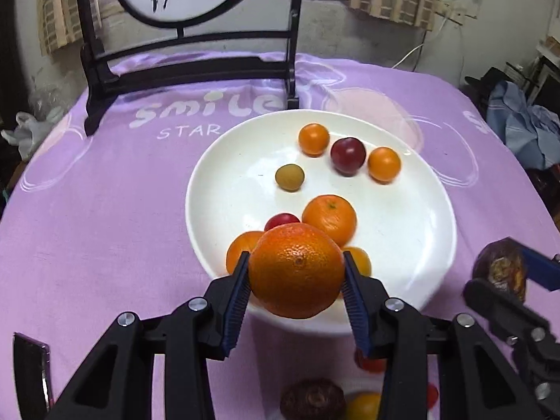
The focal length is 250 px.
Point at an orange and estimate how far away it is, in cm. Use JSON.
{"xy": [295, 267], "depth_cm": 9.3}
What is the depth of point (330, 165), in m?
0.27
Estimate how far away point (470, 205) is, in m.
0.26
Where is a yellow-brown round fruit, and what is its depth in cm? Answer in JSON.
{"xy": [290, 177], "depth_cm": 23.2}
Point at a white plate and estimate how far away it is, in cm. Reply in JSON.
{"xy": [406, 227], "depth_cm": 23.0}
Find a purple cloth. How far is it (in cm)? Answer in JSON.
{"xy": [91, 242], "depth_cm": 18.4}
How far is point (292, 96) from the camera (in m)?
0.33
